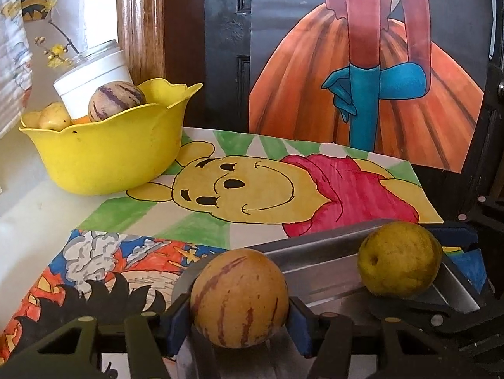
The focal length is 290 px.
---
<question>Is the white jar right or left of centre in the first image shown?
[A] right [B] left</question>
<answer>B</answer>
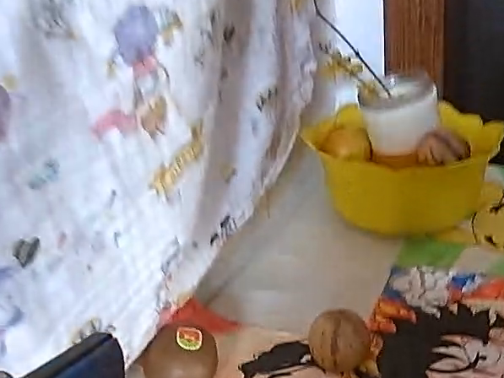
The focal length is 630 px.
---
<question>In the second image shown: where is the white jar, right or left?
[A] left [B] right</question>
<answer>B</answer>
